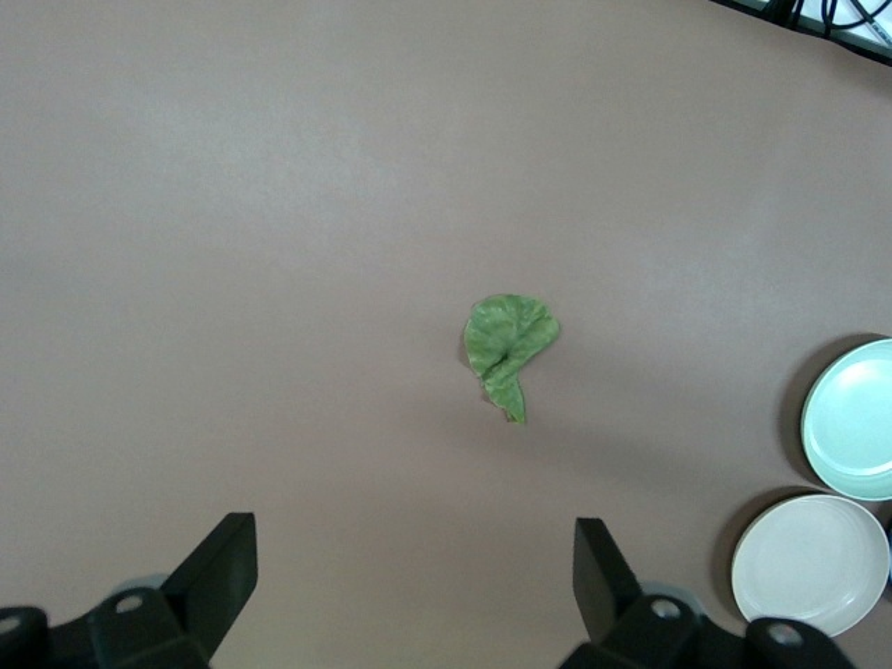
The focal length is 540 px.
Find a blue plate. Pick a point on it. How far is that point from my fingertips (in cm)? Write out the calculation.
Where the fingertips would meet: pixel (416, 544), depth ~ 16.4 cm
Blue plate: pixel (846, 414), depth ~ 64.5 cm
Ahead = object depth - fingertip depth = 64.5 - 16.4 = 48.1 cm
Right of the fingertips ~ 48.8 cm
Down from the fingertips ~ 2.7 cm
Total distance = sqrt(ahead**2 + right**2 + down**2) = sqrt(48.1**2 + 48.8**2 + 2.7**2) = 68.6 cm
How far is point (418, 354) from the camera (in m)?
0.62
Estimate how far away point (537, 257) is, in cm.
60.7
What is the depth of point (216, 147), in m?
0.57
